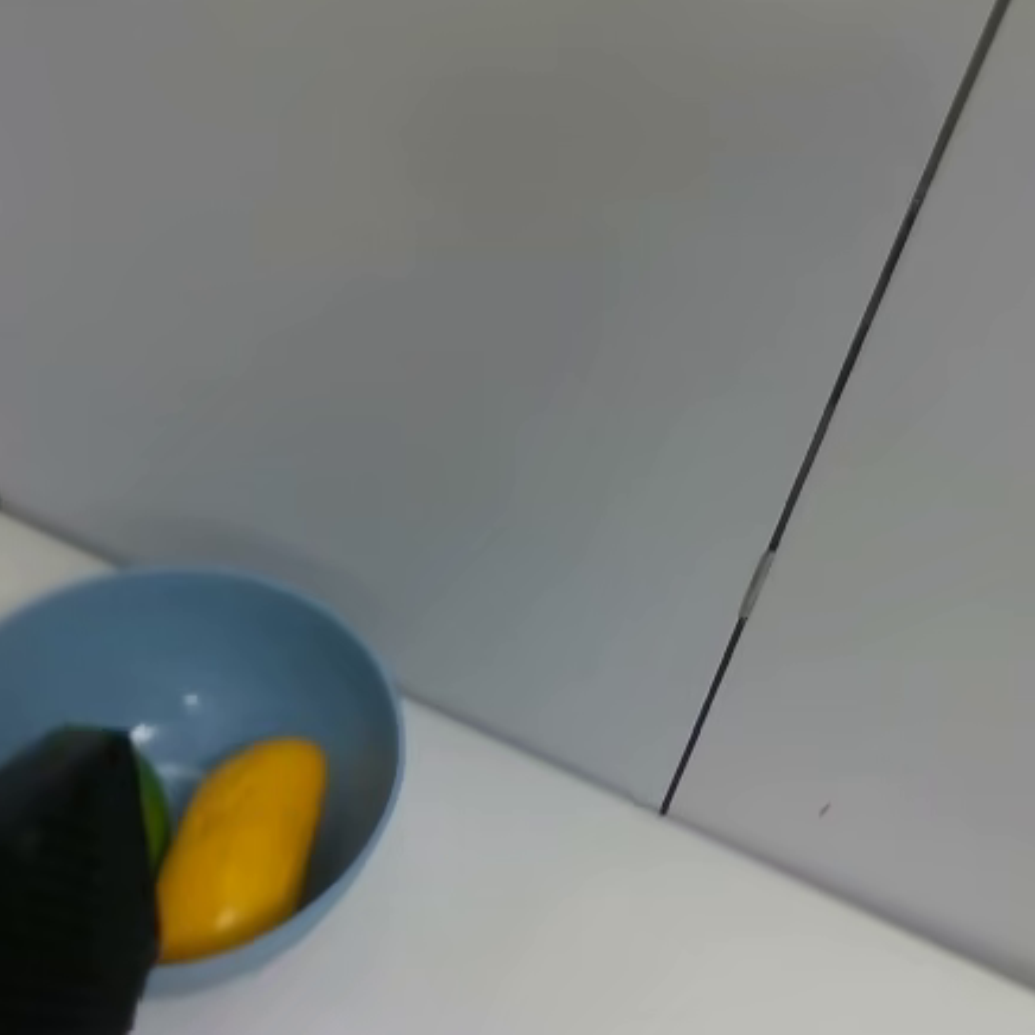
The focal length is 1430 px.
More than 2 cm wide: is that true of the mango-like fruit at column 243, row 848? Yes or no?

yes

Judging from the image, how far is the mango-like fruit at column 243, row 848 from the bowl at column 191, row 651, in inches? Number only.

4.8

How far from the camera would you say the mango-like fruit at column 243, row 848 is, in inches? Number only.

24.0

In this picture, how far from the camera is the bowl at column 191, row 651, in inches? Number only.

27.2

